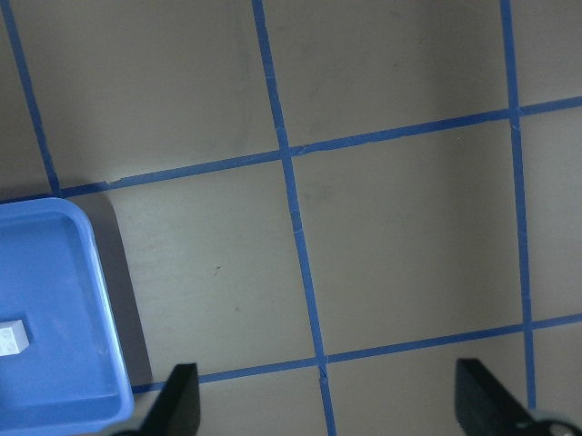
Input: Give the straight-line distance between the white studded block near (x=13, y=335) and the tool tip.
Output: That's about 440 millimetres.
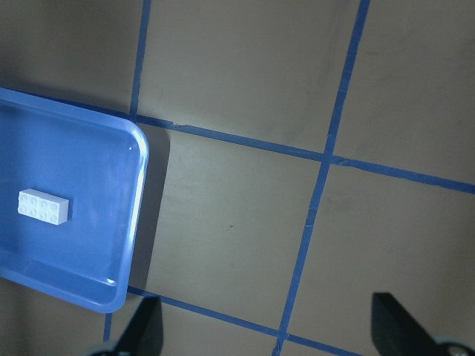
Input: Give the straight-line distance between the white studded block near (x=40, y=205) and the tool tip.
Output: That's about 417 millimetres.
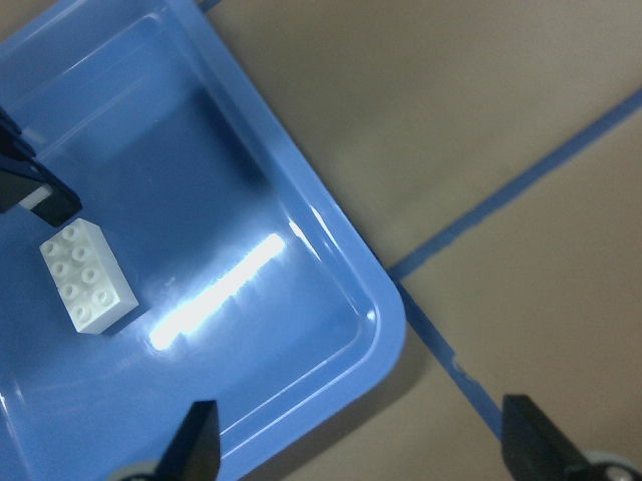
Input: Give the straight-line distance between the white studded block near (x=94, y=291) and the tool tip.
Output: That's about 210 millimetres.
